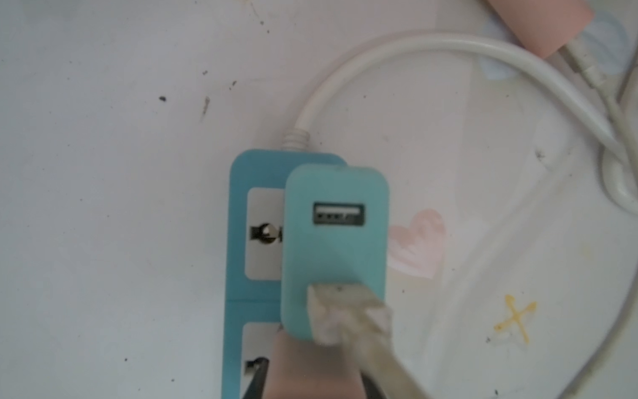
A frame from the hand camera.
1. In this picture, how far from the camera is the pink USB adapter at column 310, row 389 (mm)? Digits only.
67
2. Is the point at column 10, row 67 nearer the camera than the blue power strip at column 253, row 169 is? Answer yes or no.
no
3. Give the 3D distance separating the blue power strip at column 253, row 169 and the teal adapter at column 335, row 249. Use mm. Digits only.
48
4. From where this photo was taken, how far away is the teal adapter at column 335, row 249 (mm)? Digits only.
87
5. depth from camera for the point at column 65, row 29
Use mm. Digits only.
139
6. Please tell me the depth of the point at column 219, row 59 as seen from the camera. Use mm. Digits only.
145
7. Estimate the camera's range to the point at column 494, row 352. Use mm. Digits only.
152
